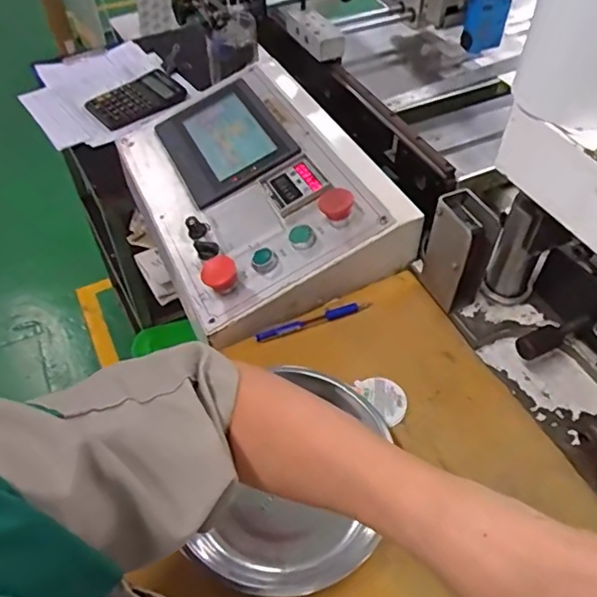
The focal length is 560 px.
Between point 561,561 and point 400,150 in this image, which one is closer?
point 561,561

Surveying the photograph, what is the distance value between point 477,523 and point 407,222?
399mm

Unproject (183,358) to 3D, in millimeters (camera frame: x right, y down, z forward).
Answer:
(-73, 38, 356)

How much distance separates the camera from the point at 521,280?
61.9 centimetres

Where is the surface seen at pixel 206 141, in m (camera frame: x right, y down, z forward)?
(-0.128, -0.219, 0.783)

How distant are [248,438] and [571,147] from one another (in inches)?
13.10

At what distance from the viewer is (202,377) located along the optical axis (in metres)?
0.346

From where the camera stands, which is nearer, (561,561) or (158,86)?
(561,561)

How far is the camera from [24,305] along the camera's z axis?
6.026 feet

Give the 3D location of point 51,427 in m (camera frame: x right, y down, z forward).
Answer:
(-0.114, 0.060, 0.257)

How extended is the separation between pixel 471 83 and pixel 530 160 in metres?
0.399

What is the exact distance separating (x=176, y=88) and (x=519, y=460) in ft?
3.209

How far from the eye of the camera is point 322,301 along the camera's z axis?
2.130 feet

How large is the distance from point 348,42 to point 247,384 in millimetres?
656

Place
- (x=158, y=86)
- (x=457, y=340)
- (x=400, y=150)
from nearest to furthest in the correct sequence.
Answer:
(x=457, y=340) < (x=400, y=150) < (x=158, y=86)

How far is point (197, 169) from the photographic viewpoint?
31.78 inches

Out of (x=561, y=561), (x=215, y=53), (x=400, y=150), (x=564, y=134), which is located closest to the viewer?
(x=561, y=561)

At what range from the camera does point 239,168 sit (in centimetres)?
73.0

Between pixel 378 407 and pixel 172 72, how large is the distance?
3.188ft

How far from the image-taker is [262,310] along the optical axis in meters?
0.608

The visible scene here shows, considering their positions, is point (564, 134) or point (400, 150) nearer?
point (564, 134)

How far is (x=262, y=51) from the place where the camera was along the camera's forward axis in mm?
1096

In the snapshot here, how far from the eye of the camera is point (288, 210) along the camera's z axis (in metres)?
0.665
